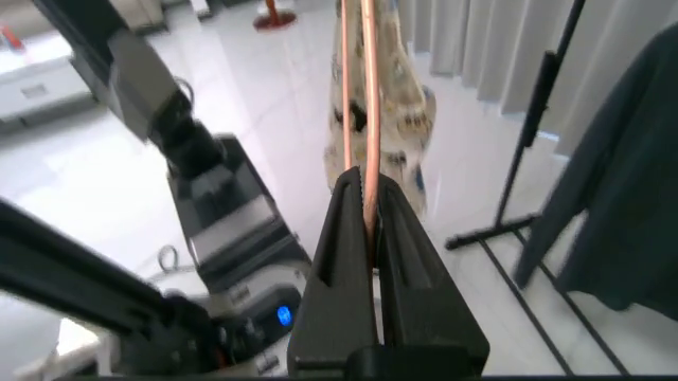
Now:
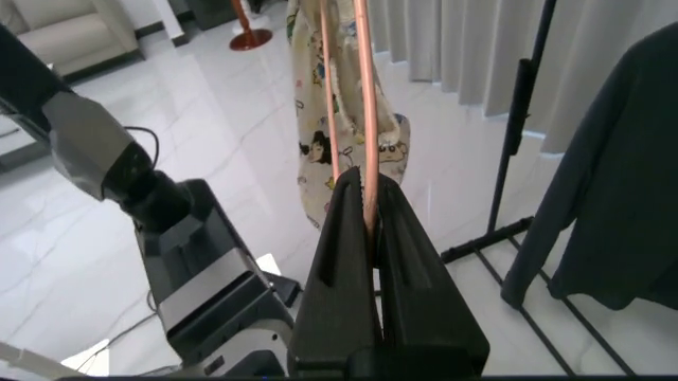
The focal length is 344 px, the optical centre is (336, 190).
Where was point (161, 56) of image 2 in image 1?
[185, 30]
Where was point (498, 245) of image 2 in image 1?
[503, 236]
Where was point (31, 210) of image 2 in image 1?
[50, 168]
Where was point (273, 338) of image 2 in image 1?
[295, 273]
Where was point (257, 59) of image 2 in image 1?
[280, 41]
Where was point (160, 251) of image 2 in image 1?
[191, 195]
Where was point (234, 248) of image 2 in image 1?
[262, 194]
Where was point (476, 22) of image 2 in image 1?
[502, 18]
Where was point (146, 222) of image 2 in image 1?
[181, 167]
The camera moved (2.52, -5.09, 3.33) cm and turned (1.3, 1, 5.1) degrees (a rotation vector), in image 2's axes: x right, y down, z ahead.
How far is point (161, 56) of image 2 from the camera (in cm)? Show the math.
In image 1: (185, 30)
Lens distortion: small
Corrected for the turn = (185, 30) rotated by (-1.3, -1, -5.1) degrees = (166, 52)
Disparity in x = 166 - 161 = 5 px, too small to triangulate
Depth by eye: about 333.0 cm
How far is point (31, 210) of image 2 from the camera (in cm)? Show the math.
In image 1: (50, 168)
Lens distortion: too large to triangulate
Depth by eye: about 207.8 cm
